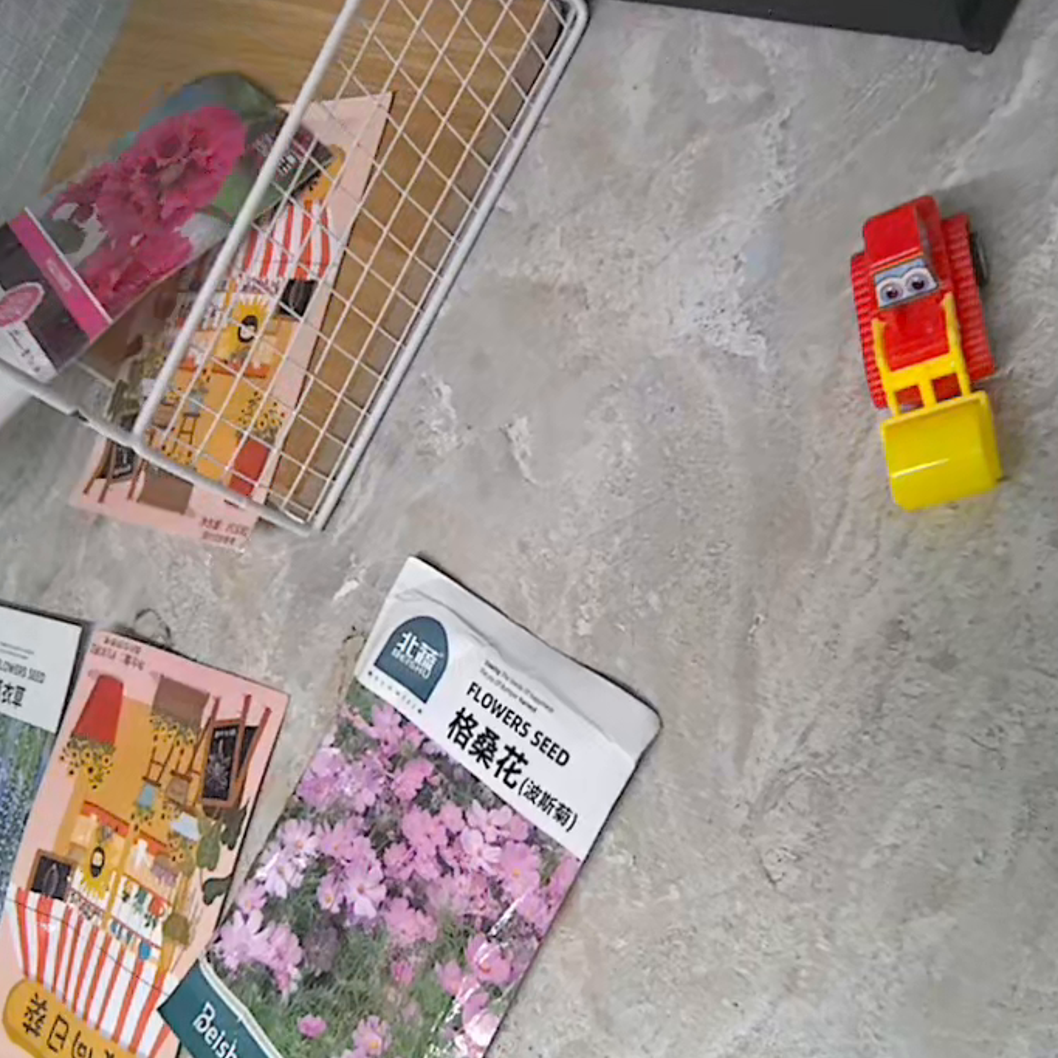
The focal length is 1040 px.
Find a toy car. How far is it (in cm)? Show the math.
Position in the image: (914, 273)
Edges: (904, 208), (950, 502)
Apparent size = sqrt((950 - 904)^2 + (502 - 208)^2) = 298 px
True size ≈ 6.8 cm
Depth = focal length * true size / apparent size = 1040 * 6.8 / 298 = 23.7 cm
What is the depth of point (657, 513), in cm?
30.7
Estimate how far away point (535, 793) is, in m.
0.303
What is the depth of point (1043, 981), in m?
0.227
